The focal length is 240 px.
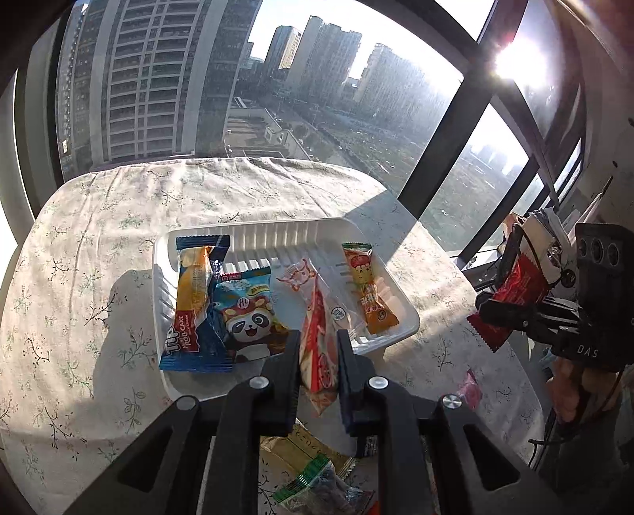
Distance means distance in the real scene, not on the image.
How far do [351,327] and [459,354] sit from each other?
180 mm

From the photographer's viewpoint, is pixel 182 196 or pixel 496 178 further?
pixel 496 178

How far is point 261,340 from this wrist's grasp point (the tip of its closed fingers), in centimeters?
8.6

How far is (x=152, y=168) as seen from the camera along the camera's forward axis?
351 mm

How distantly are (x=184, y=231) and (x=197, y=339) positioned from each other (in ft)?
0.479

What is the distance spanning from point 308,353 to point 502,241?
2.122 meters

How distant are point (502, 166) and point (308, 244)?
4.540 feet

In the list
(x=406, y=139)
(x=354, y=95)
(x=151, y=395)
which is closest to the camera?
(x=151, y=395)

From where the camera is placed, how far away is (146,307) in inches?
8.15

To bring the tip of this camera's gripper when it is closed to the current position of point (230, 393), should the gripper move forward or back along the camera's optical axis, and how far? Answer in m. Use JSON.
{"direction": "back", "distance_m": 0.059}

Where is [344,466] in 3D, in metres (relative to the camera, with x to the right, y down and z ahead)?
(0.023, 0.168, 0.164)

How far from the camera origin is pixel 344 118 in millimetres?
536

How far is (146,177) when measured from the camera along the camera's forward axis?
33.3 cm

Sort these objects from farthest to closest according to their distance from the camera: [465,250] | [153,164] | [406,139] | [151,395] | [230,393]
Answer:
[465,250], [406,139], [153,164], [151,395], [230,393]

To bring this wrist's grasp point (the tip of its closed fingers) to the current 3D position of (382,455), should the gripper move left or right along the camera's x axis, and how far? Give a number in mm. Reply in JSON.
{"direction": "right", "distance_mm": 18}

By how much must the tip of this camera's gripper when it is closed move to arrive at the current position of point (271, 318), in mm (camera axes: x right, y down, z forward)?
(-39, 2, 74)

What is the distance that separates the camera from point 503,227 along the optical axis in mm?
1488

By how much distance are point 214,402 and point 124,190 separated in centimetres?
41.7

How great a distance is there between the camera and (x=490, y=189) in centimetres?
113.7

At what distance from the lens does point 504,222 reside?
1.403 m

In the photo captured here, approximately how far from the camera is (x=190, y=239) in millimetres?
220

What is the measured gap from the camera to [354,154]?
0.642 metres

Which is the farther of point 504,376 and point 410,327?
point 504,376

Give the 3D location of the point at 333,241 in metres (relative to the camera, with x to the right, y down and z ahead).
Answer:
(0.024, -0.051, 0.360)

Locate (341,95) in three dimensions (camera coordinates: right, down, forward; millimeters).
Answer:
(60, -442, 478)

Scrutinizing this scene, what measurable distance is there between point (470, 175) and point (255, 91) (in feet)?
3.412

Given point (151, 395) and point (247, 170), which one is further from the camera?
point (247, 170)
